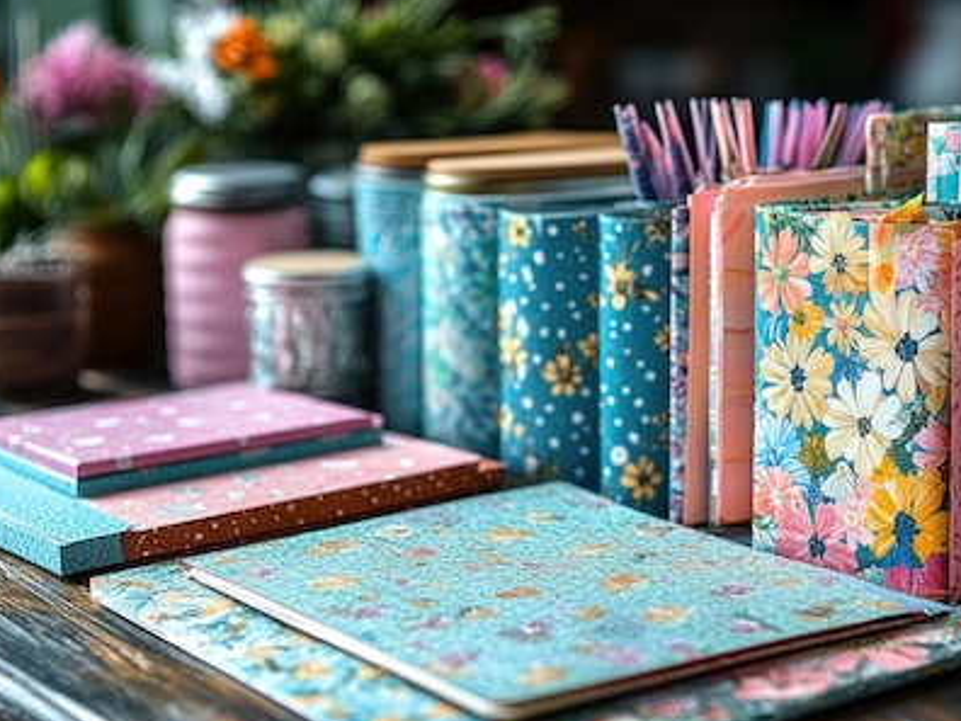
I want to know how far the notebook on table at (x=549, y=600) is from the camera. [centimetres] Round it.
95 cm.

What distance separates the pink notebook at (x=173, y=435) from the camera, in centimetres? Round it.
114 cm.

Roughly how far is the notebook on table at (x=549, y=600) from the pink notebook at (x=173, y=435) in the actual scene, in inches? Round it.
10 in.

